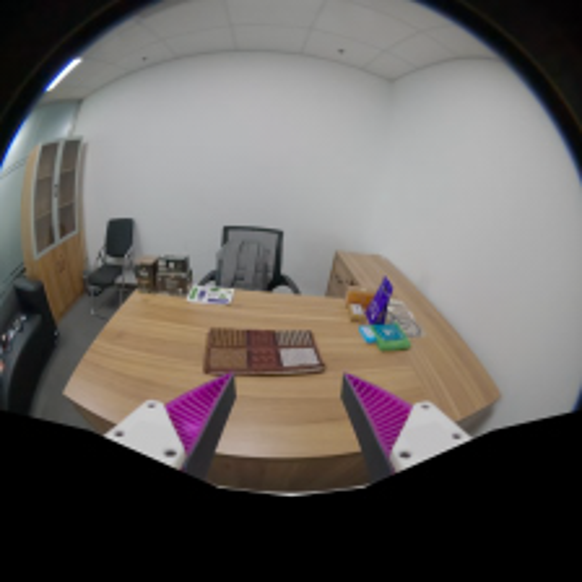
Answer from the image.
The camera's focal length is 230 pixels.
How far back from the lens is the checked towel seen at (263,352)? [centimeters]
roughly 67.0 centimeters

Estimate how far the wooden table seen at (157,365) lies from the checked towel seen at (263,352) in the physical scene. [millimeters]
roughly 330 millimeters

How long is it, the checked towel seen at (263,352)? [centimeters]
roughly 34.6 centimeters

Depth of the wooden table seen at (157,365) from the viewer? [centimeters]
roughly 55.2 centimeters

